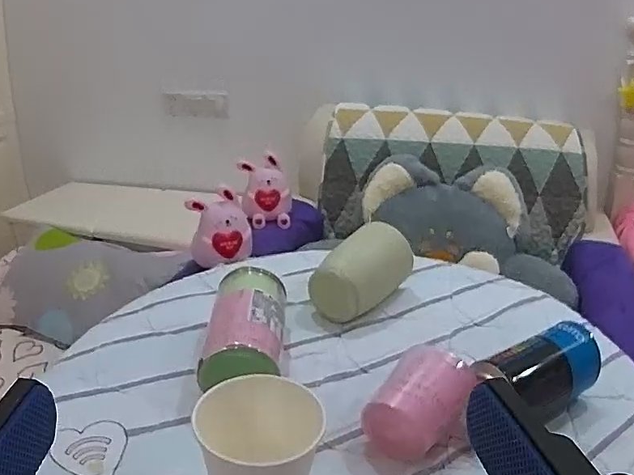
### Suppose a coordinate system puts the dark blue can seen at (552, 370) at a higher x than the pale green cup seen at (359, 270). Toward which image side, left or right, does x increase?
right

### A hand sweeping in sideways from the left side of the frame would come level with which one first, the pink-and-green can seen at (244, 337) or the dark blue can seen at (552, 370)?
the pink-and-green can

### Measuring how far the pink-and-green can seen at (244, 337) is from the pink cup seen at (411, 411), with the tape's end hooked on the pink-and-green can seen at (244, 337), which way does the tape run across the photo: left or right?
right

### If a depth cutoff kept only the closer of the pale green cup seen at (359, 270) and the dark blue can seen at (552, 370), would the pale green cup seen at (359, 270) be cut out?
yes

